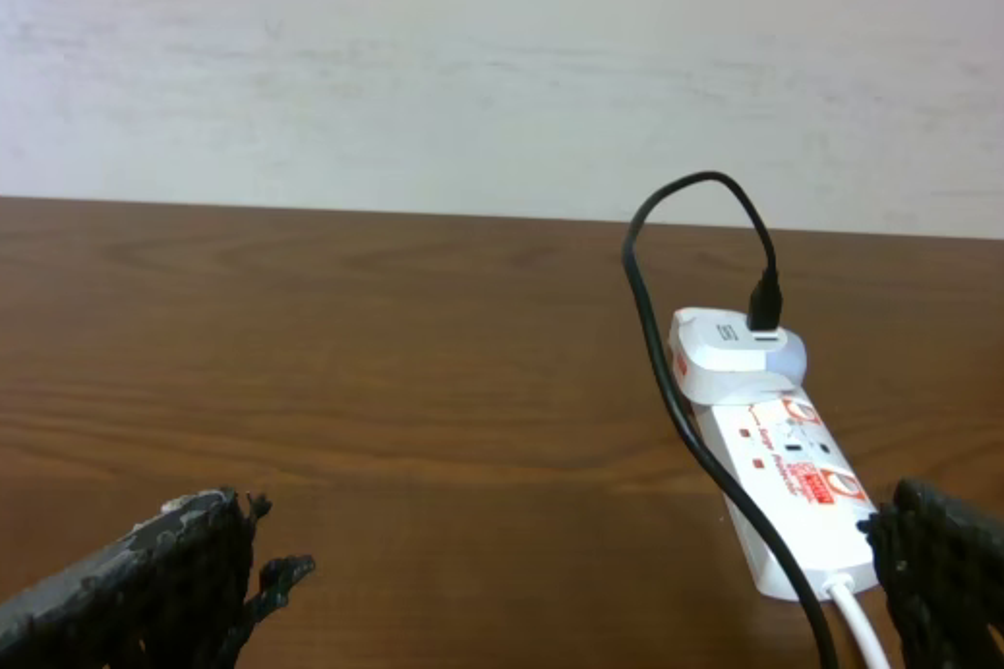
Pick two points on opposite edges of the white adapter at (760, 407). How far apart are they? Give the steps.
Real size ≈ 15.1 cm
Endpoints: (716, 310), (840, 583)
Size in pixels = sqrt((840 - 716)^2 + (583 - 310)^2) = 300 px
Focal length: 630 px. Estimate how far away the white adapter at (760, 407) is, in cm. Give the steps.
Distance from the camera = focal length * real size / size in pixels = 630 * 15.1 / 300 = 31.7 cm
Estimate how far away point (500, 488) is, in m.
0.316
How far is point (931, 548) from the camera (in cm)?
8.4
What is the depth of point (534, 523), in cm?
29.8
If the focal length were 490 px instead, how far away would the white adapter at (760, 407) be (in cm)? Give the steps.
Distance from the camera = focal length * real size / size in pixels = 490 * 15.1 / 300 = 24.7 cm
